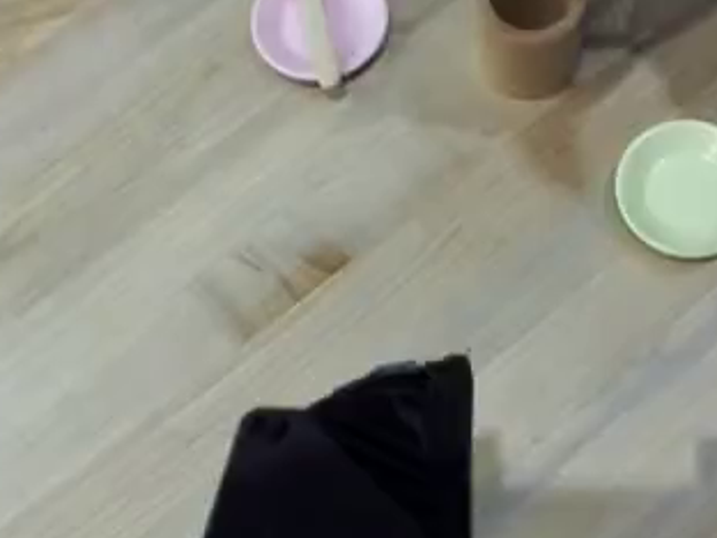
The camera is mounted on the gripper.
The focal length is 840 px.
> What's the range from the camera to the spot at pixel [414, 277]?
about 0.454 m
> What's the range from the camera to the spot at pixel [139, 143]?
about 0.505 m
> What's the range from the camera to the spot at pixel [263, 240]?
about 0.475 m
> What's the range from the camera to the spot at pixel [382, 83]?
about 0.493 m
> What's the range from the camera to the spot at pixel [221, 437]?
about 0.443 m
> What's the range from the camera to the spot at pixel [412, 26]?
about 0.502 m
